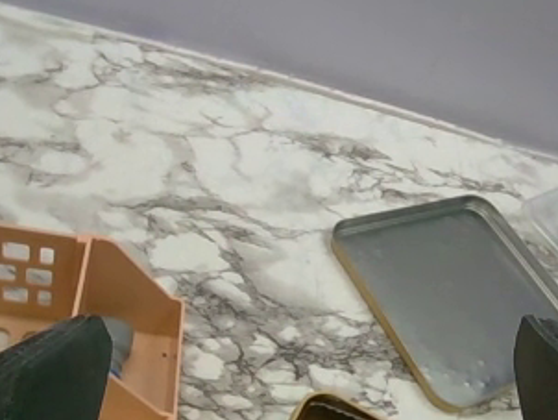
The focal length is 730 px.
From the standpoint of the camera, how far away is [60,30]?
2.305ft

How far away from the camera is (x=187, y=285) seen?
53.1cm

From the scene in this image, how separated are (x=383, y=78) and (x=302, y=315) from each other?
316mm

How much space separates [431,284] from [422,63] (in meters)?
0.255

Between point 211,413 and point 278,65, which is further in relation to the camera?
point 278,65

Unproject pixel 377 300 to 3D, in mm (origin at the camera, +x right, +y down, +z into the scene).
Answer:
(77, 71, 558)

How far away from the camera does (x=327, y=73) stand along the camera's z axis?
0.752 m

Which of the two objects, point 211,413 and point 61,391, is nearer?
point 61,391

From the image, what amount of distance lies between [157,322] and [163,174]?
164mm

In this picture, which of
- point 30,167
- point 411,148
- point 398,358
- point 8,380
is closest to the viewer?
point 8,380

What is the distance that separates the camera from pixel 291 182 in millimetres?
640

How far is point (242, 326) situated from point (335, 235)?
0.125 metres

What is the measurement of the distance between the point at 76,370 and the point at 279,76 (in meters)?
0.640

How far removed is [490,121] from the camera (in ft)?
2.559

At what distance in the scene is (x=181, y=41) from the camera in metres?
0.740

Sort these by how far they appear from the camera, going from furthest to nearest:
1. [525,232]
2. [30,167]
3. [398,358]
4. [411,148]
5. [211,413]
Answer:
[411,148] > [525,232] > [30,167] > [398,358] > [211,413]

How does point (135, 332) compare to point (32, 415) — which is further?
point (135, 332)

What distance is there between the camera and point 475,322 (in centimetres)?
57.8

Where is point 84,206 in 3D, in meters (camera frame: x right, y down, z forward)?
(-0.145, -0.002, 0.559)

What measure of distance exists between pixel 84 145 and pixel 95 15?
0.603 feet

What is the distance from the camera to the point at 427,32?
0.714m

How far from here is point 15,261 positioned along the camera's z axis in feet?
1.432

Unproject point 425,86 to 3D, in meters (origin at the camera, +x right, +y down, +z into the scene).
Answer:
(0.154, -0.129, 0.755)
